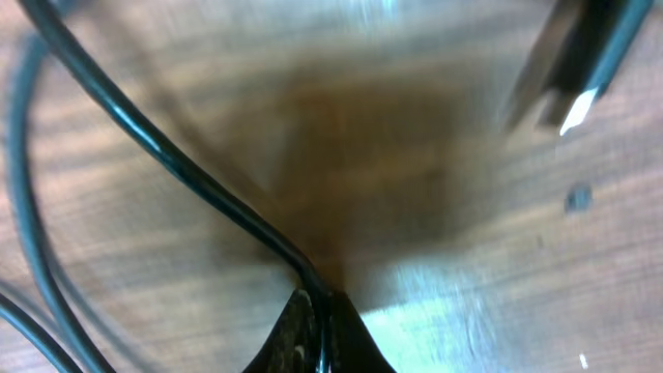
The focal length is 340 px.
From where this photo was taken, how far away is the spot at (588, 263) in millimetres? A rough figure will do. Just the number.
89
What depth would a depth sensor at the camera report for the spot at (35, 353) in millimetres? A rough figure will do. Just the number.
108
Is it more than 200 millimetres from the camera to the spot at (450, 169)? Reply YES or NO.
NO.
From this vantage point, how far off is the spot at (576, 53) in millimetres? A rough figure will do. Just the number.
74
